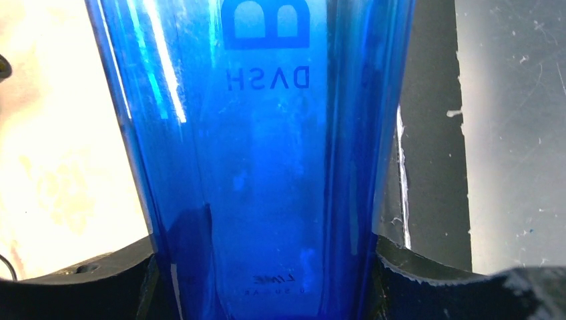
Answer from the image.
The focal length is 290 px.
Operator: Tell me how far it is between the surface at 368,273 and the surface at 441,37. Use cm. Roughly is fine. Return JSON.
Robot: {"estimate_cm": 22}
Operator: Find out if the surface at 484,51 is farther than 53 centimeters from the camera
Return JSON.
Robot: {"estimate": false}
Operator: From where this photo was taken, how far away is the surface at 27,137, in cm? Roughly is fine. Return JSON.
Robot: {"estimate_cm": 32}
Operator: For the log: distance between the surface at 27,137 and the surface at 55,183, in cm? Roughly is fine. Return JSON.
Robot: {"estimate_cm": 6}
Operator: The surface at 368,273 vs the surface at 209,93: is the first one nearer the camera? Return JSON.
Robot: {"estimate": false}
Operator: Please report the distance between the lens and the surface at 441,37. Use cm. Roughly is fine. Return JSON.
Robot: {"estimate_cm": 23}
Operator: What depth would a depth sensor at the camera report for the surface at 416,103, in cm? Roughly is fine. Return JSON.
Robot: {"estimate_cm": 23}
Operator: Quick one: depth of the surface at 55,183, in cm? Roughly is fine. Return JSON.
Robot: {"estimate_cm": 31}
